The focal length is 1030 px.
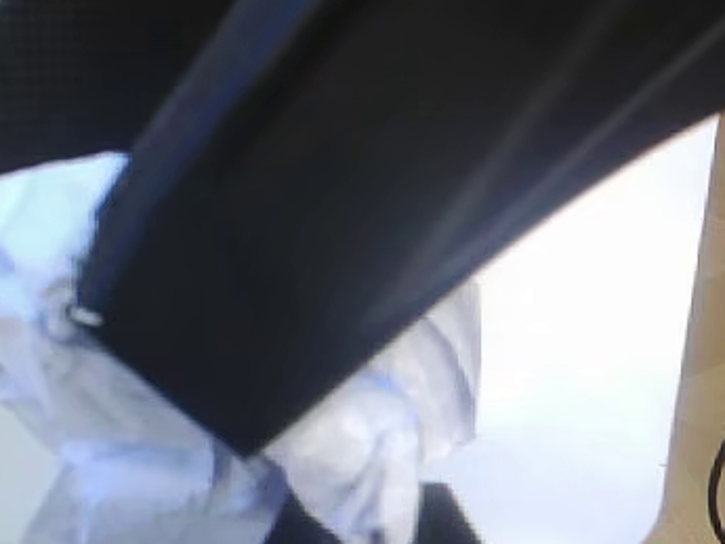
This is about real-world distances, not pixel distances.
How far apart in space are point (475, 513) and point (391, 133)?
37.6 cm

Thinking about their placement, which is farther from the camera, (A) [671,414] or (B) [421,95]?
(A) [671,414]

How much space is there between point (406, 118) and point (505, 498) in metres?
0.38

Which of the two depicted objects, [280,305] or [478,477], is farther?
[478,477]

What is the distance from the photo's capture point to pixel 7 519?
40.3cm

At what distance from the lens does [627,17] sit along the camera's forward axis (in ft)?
0.27

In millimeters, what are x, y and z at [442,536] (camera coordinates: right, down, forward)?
(8, 26, 102)

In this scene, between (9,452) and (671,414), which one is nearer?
(9,452)

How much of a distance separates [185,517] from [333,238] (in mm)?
42

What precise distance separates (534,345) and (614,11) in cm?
43.1

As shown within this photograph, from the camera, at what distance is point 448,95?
8.5cm

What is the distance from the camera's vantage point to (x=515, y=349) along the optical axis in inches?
19.71

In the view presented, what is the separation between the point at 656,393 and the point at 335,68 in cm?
44.5

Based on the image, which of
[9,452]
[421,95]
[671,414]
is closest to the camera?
[421,95]

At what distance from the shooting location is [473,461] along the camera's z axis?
1.501 ft

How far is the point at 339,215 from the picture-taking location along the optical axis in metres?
0.09

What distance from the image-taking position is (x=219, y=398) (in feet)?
0.33

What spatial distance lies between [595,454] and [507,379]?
53 millimetres

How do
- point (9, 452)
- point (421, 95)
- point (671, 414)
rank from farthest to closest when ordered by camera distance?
point (671, 414), point (9, 452), point (421, 95)

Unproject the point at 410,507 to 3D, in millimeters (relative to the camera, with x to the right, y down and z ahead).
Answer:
(5, 24, 107)

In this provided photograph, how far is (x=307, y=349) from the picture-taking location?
0.319 ft

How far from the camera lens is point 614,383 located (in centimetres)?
49.8

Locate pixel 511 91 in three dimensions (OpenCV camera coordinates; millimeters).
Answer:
(12, -15, 85)
